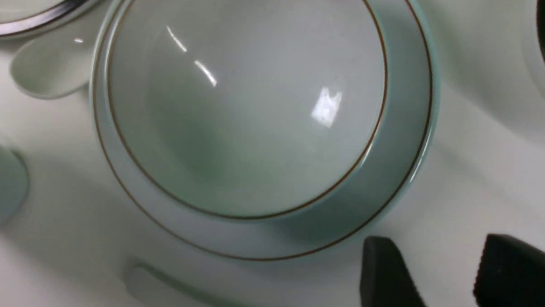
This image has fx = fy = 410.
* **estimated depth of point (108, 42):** 224 millimeters.
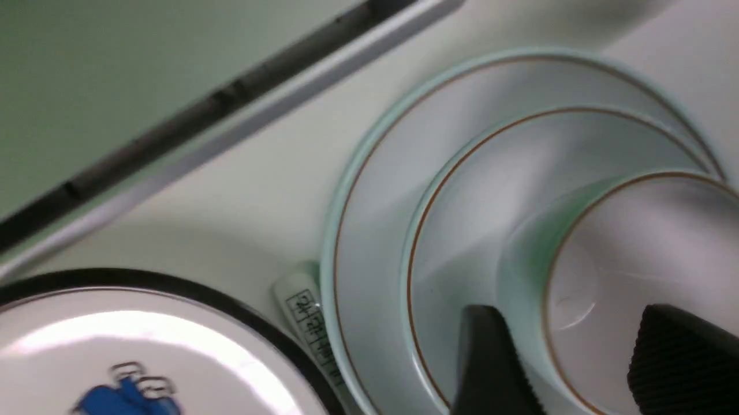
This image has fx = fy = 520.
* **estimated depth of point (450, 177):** 215 millimeters.
